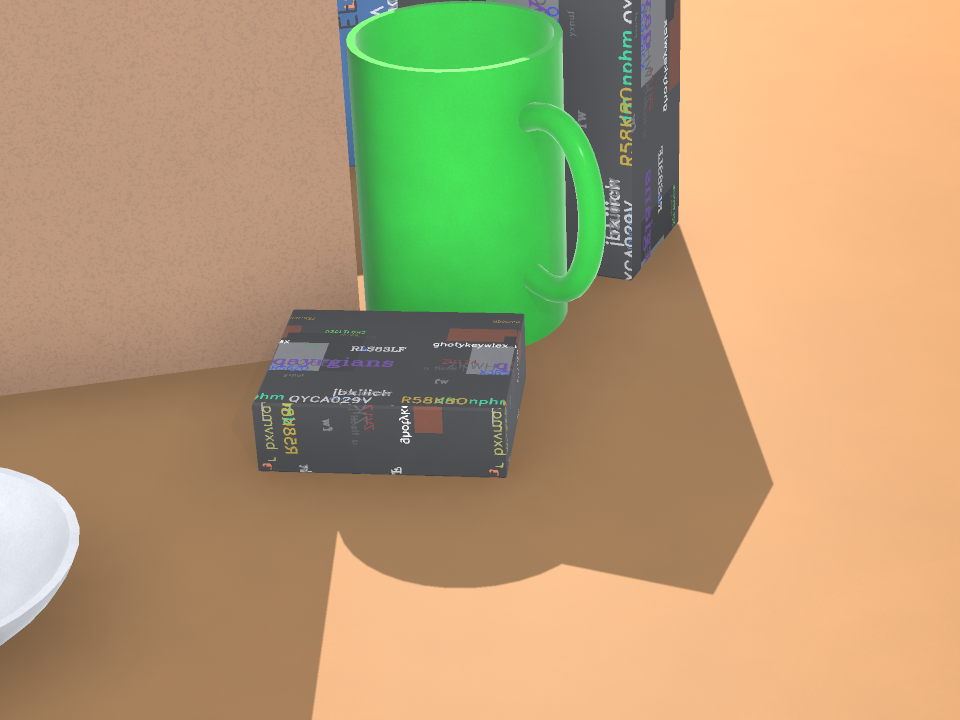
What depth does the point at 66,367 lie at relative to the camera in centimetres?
74.1

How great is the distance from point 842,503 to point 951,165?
294mm

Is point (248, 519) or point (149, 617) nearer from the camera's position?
point (149, 617)

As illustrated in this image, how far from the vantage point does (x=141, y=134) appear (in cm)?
70.6

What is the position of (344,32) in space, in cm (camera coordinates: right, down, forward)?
(-6.1, -14.7, 89.2)

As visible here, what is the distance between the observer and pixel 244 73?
704 mm

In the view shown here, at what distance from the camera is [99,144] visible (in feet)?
2.311

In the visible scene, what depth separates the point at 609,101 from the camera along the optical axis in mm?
773

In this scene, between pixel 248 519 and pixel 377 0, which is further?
pixel 377 0

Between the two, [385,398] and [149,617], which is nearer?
[149,617]

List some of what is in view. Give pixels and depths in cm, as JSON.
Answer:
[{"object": "mug", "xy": [470, 164], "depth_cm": 71.8}]

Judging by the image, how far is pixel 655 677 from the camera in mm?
576

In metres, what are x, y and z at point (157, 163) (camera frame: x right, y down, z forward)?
(-0.115, -0.070, 0.712)

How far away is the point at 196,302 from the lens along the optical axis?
2.429 feet

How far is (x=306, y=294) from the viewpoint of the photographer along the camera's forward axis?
0.748 m

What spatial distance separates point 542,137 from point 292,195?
9.4 centimetres

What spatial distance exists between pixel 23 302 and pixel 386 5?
0.813 feet

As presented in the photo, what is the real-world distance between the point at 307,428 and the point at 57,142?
0.449 feet
